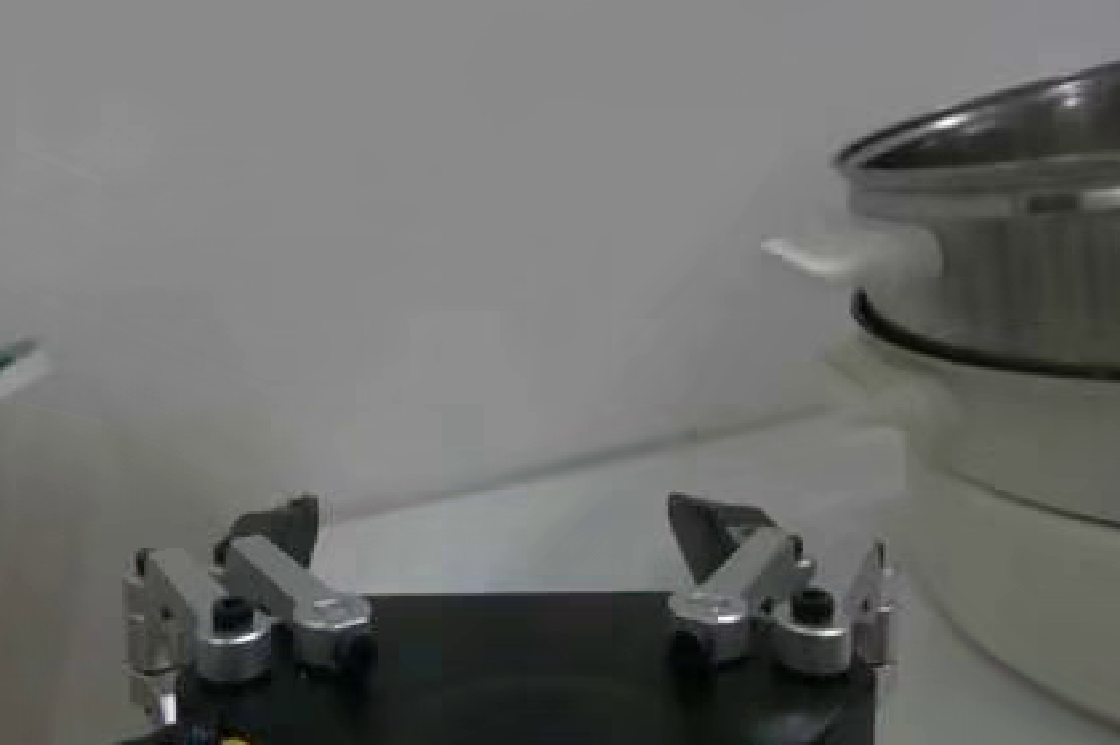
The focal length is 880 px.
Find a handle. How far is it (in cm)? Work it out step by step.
Position in the image: (857, 251)
Edges: (782, 261), (935, 242)
Size in the image = sqrt((935 - 782)^2 + (261 - 242)^2) = 154 px
Real size ≈ 5.7 cm
Depth = focal length * real size / size in the image = 880 * 5.7 / 154 = 32.6 cm
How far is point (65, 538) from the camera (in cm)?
76.3
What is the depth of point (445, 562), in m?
0.596
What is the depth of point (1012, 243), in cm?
29.1
